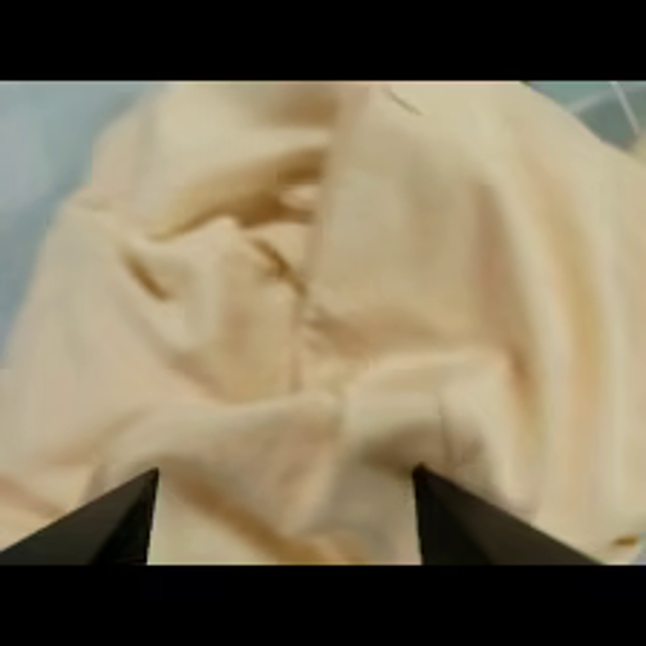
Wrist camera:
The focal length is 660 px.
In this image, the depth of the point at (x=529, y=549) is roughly 5.5 inches.
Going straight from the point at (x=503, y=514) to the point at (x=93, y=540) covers 3.7 inches.
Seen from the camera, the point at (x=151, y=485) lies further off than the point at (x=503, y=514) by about 1.1 inches.
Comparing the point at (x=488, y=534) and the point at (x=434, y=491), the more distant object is the point at (x=434, y=491).
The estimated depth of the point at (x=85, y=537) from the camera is 5.7 inches.
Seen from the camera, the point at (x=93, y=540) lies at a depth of 5.7 inches.
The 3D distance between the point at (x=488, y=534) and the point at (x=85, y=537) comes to 3.5 inches.
